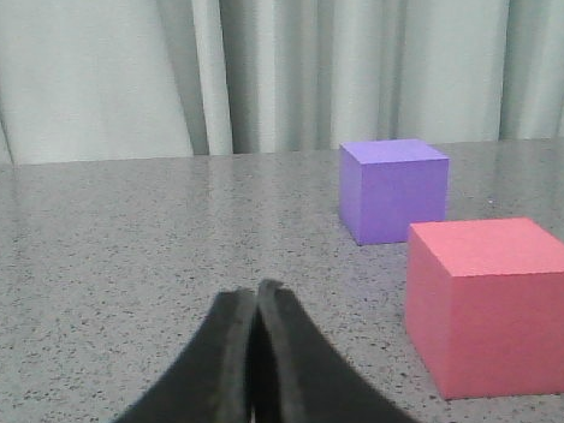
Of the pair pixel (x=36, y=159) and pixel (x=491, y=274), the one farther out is pixel (x=36, y=159).
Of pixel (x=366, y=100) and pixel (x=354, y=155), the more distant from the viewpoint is pixel (x=366, y=100).
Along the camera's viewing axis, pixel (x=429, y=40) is 661 mm out.
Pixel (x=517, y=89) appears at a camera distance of 695 mm.
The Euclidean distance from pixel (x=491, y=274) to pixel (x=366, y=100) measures 448 mm.
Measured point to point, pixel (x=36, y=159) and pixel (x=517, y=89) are 553 mm apart.
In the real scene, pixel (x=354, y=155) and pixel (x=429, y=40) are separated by 308 mm, point to point.
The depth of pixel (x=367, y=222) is 412 mm.
